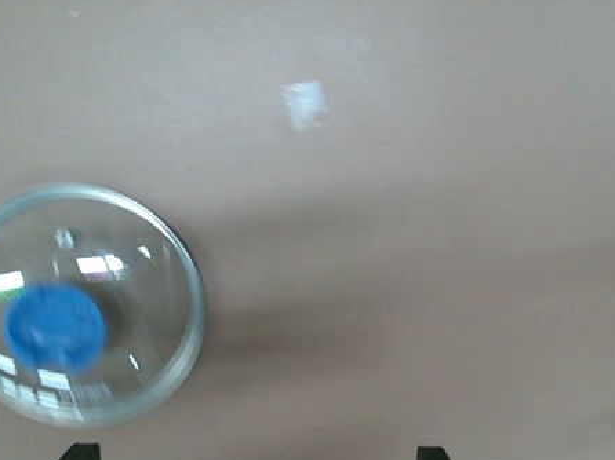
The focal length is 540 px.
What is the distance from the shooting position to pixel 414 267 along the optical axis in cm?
39.6

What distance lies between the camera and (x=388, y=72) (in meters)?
0.37

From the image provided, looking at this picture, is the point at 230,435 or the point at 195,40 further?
the point at 230,435

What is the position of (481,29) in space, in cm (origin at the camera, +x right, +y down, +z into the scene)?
(11.9, -13.7, 37.2)

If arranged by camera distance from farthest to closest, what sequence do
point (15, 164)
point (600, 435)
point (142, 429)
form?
point (600, 435) > point (142, 429) > point (15, 164)

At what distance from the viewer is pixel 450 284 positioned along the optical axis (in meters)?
0.40

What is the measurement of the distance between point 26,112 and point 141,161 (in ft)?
0.26

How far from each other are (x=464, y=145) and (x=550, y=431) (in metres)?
0.25

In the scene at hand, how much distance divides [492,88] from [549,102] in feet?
0.14

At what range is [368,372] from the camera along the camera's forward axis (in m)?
0.41

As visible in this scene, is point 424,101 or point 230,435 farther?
point 230,435

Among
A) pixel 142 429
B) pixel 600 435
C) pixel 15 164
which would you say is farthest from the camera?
pixel 600 435

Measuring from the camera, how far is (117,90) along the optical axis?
352 millimetres

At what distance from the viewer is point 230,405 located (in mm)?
397

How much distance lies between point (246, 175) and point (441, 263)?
157mm

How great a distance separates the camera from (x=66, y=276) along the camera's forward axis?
36.6 cm

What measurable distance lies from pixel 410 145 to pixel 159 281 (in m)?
0.20

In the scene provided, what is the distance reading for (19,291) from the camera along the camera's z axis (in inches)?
14.29

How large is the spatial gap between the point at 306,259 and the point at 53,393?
20.8 cm

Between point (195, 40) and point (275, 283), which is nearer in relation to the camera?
point (195, 40)

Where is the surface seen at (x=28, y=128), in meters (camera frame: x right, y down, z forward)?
(-0.184, -0.067, 0.349)

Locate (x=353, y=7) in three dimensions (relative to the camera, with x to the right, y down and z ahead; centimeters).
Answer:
(3.0, -14.7, 36.0)

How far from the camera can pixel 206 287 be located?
1.247 ft
